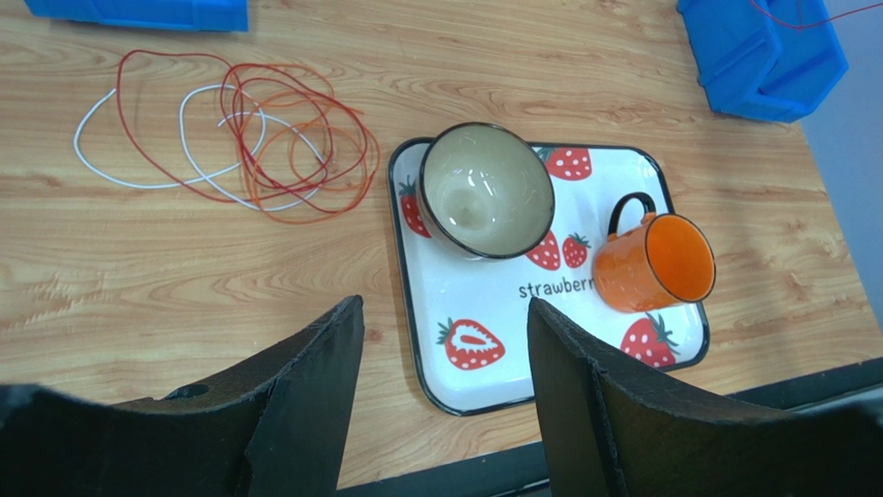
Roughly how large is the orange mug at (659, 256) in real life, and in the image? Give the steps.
Real span ≈ 10.4 cm
Endpoints: (638, 311), (676, 215)
Apparent span = √((676 - 638)² + (311 - 215)²) = 103 px
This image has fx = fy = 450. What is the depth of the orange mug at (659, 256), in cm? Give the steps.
Depth = focal length × real span / apparent span = 450 × 10.4 / 103 = 45.4 cm
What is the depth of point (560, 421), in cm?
10.4
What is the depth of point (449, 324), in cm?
41.5
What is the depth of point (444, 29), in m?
0.52
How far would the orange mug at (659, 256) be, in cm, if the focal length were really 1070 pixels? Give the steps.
Depth = focal length × real span / apparent span = 1070 × 10.4 / 103 = 108.0 cm
